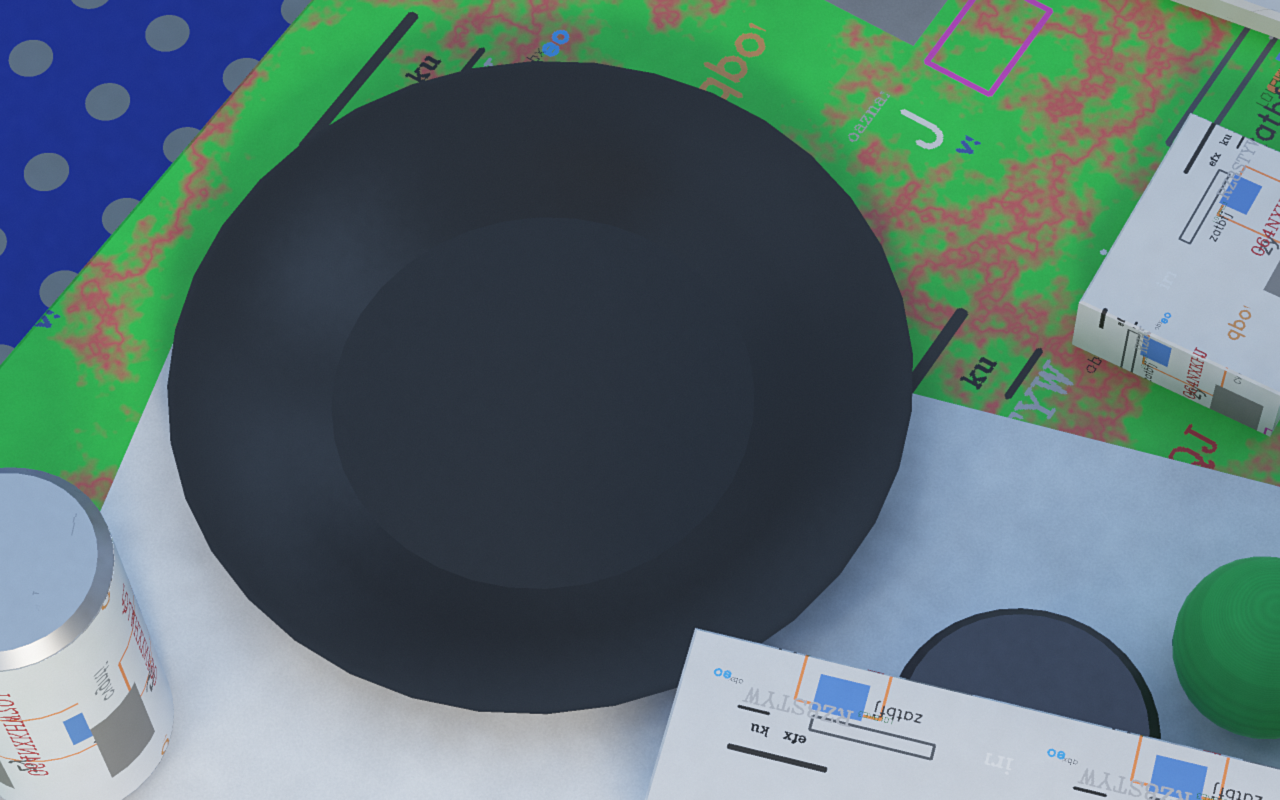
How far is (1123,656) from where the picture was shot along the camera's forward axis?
102.8cm

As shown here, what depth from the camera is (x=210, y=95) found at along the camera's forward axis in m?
1.930

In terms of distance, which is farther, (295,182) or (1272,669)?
(295,182)

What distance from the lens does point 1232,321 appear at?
1.088 m

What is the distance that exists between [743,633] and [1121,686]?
0.396 ft

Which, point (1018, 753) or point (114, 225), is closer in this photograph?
point (1018, 753)

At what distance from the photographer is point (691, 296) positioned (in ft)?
3.703

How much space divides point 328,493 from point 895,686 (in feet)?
0.865

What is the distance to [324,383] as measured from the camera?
1115 mm

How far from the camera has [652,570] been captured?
1078 millimetres

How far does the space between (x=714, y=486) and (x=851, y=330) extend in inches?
2.79

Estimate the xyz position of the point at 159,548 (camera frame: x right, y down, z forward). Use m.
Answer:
(-0.160, 0.049, 1.093)

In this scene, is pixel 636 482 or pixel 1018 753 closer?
pixel 1018 753

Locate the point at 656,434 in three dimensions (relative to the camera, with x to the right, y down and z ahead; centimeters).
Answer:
(0.6, 1.2, 110.3)

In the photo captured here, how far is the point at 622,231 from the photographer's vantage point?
114.2 cm

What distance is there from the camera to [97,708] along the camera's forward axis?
988mm

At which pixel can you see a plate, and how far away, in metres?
(539, 385), 1.114 metres

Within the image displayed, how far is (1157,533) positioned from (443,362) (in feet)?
0.810
